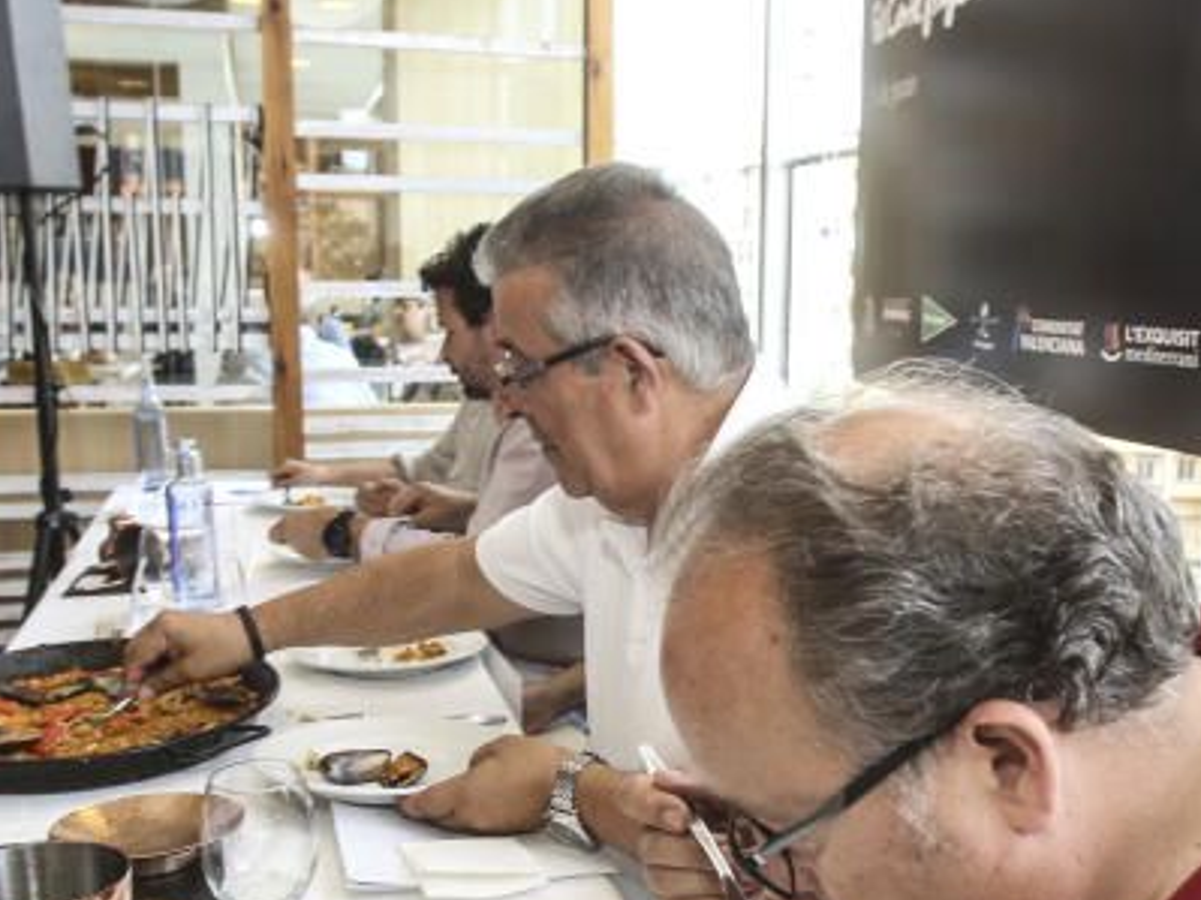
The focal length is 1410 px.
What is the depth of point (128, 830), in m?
1.40
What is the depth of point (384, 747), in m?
1.70
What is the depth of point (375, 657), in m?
2.11
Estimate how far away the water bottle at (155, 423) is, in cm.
360.6
